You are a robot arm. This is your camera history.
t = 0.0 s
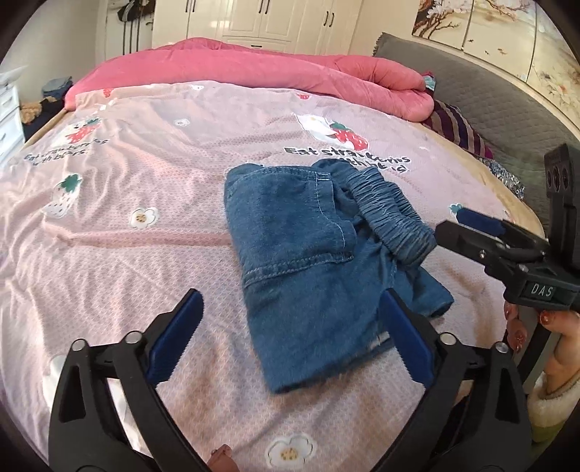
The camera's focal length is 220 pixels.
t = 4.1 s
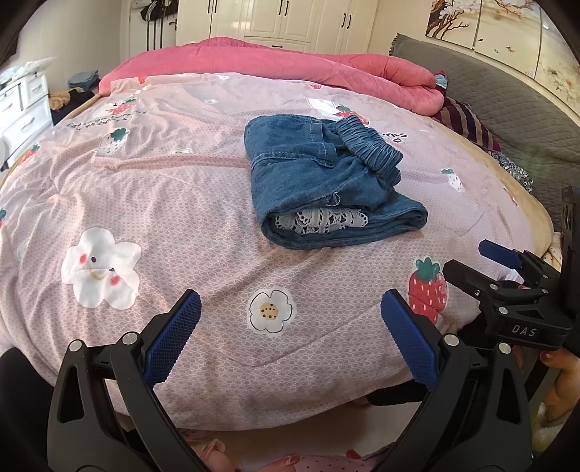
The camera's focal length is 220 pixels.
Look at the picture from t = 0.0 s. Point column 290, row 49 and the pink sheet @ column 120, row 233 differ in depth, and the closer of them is the pink sheet @ column 120, row 233.
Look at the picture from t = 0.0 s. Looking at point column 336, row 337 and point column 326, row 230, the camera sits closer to point column 336, row 337.
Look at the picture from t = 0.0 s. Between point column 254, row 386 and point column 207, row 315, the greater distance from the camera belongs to point column 207, row 315.
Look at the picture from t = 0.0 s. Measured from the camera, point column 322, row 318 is 0.116 m away.
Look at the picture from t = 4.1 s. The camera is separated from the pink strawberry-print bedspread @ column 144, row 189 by 0.219 m.
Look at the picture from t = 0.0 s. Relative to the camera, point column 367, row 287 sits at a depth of 0.140 m.
